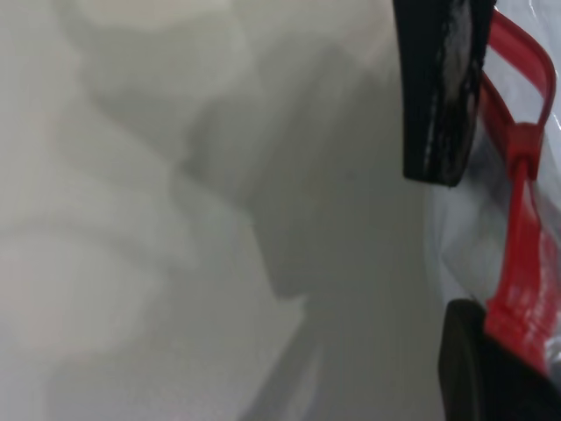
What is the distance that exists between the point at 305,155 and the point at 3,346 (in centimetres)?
11.5

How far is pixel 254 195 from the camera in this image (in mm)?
188

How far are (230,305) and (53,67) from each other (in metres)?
0.102

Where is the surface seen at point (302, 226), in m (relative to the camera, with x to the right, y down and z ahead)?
(0.006, 0.003, 0.188)

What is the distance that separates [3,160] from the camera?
16.6 cm

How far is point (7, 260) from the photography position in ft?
0.518

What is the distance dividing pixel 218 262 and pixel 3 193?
0.221 feet

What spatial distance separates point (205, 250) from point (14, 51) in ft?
0.306

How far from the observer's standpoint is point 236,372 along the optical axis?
15.9cm

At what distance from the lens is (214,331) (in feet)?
0.536

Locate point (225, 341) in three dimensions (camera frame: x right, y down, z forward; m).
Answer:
(-0.018, 0.038, 0.163)

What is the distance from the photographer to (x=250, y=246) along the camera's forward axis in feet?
0.586

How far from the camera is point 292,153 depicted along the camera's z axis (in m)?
0.199

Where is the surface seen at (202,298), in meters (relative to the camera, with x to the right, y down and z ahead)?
(-0.026, 0.025, 0.167)

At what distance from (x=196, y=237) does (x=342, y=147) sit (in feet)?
0.225

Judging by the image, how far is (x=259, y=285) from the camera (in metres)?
0.173

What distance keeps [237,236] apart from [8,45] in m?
0.101

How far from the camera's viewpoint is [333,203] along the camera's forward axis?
19.5cm
